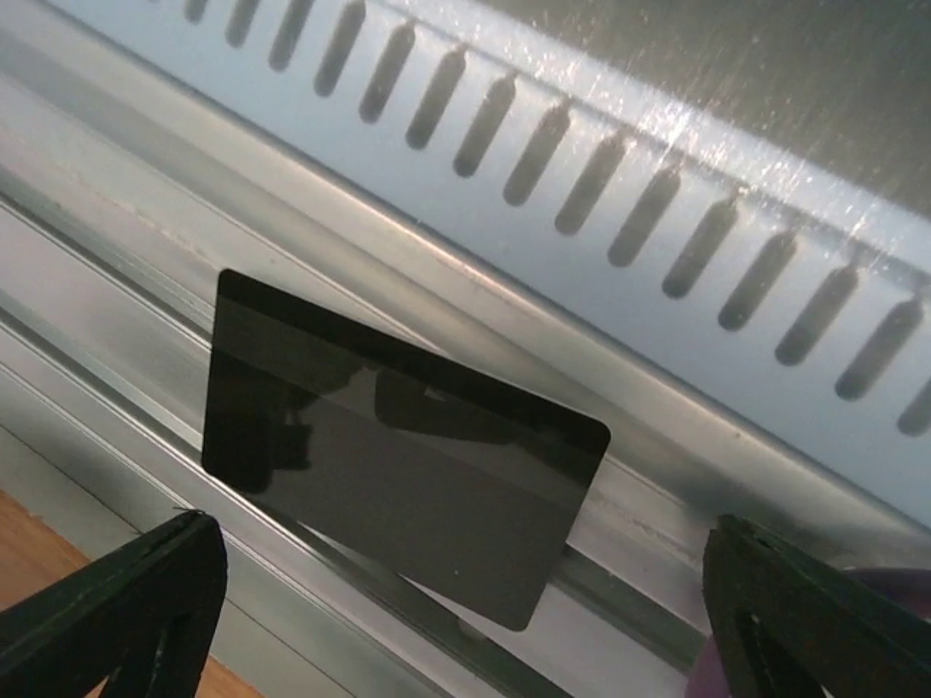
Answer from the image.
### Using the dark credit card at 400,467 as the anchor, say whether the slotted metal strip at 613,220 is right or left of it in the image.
right

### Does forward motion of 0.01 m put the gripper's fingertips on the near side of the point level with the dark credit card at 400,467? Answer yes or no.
yes

